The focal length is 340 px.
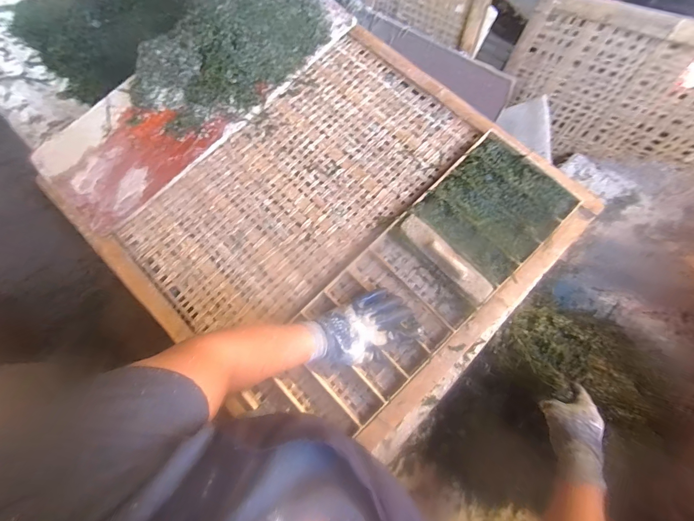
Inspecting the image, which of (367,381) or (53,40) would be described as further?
(53,40)

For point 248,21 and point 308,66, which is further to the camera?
point 308,66

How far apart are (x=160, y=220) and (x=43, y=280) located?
1393 millimetres

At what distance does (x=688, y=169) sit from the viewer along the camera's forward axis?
83.9cm

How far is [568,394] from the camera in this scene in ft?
1.89

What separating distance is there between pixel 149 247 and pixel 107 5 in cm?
93.1

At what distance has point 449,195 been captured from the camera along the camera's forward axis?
691mm

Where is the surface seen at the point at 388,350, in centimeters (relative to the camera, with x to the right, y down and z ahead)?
(8.1, 17.4, 66.4)

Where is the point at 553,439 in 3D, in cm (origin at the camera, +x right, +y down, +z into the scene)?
(33.4, 28.9, 55.2)

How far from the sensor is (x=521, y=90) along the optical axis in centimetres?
95.5

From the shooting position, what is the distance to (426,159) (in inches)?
29.21

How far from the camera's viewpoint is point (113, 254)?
749 mm

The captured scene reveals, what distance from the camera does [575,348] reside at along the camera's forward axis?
735mm

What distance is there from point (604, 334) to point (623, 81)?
23.66 inches

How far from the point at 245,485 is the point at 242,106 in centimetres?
78.6

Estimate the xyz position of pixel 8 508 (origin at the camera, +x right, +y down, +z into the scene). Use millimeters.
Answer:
(-144, 105, 145)

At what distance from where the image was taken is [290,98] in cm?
81.9

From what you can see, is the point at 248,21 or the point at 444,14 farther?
the point at 444,14

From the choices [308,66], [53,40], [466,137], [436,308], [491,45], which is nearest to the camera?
[436,308]

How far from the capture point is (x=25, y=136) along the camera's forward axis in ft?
3.34

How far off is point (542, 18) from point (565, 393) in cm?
85.5

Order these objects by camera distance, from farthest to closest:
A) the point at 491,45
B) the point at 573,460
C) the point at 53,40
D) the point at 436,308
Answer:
1. the point at 491,45
2. the point at 53,40
3. the point at 436,308
4. the point at 573,460

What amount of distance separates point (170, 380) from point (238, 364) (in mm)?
117
